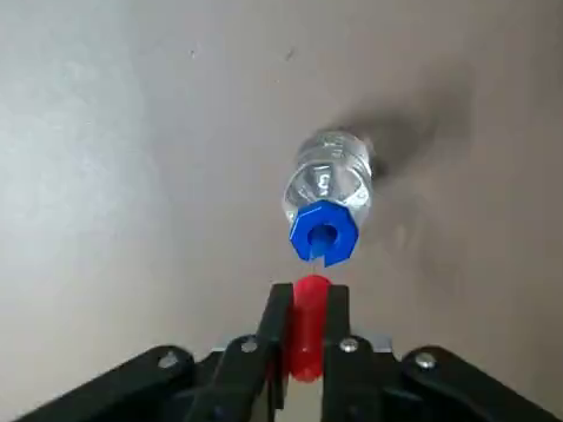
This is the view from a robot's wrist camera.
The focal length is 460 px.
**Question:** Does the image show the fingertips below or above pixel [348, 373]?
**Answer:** above

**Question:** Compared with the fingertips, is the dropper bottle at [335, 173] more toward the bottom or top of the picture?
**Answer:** top

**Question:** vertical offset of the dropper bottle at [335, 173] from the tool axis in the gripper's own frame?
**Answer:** up: 2.5 centimetres

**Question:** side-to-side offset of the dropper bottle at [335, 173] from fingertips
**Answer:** right: 0.7 centimetres

